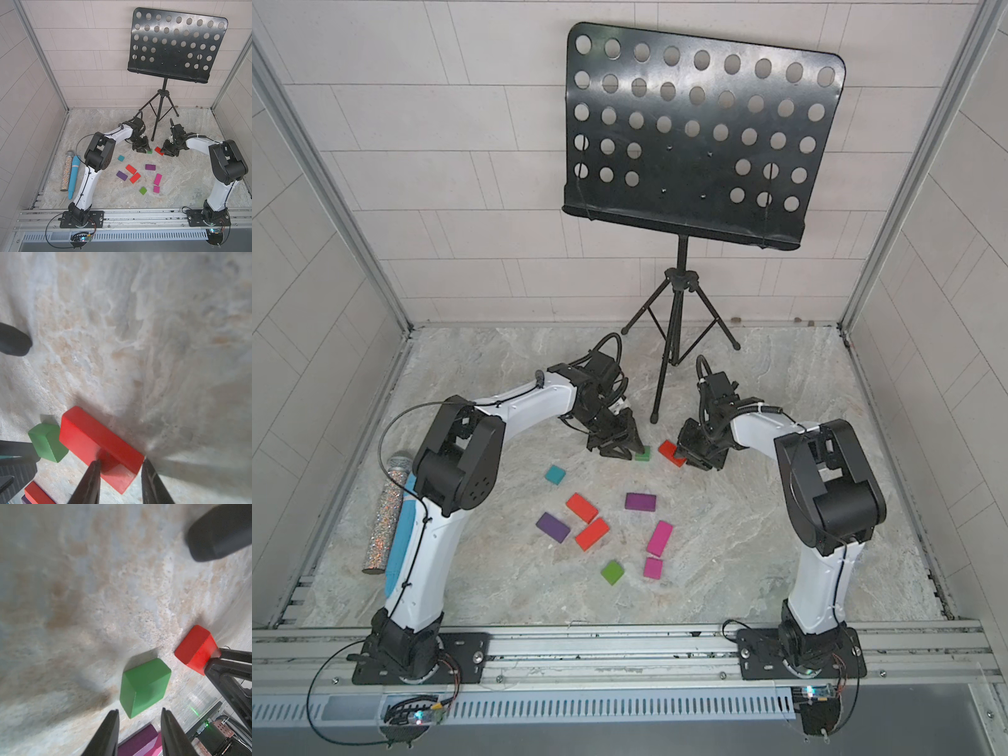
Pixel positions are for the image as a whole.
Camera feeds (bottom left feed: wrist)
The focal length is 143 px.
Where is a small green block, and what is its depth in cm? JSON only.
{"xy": [146, 683], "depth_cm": 8.6}
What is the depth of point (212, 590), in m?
0.103
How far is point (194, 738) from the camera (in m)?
0.422
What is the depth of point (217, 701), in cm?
45.5
